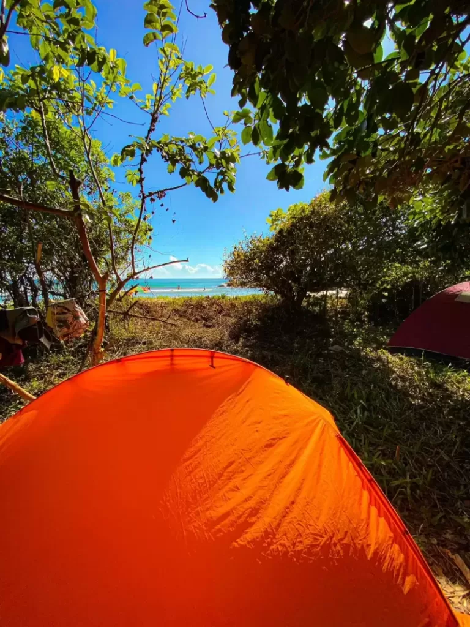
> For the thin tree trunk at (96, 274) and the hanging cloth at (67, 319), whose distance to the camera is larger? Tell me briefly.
the hanging cloth
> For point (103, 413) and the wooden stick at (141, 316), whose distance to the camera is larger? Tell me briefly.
the wooden stick at (141, 316)
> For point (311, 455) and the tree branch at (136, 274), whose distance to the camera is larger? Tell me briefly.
the tree branch at (136, 274)
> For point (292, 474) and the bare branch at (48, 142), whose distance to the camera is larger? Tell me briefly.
the bare branch at (48, 142)
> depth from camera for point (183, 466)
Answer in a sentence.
Its depth is about 1.64 meters.
